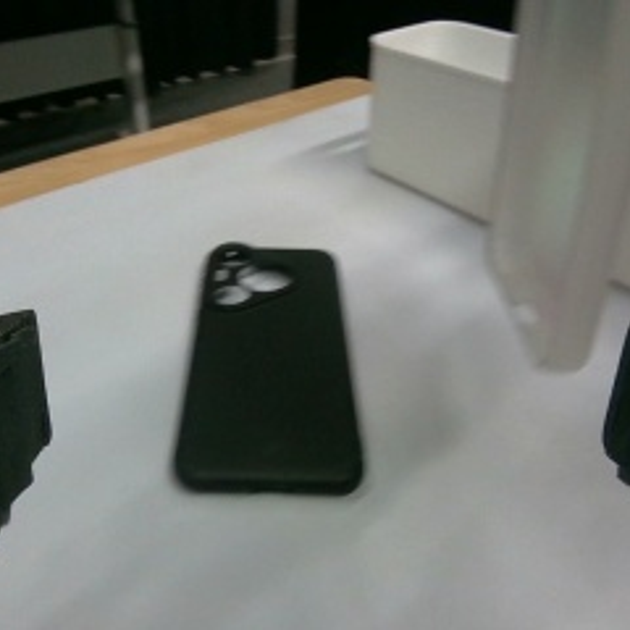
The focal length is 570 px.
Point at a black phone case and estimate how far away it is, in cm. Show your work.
Pixel: (271, 368)
Edge pixels: (189, 367), (349, 371)
Size in pixels = sqrt((349 - 189)**2 + (371 - 367)**2) = 160 px
Real size ~ 7.4 cm
Distance from the camera = focal length * real size / size in pixels = 570 * 7.4 / 160 = 26.4 cm
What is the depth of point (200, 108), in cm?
221.9
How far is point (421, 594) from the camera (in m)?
0.197
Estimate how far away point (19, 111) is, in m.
2.035
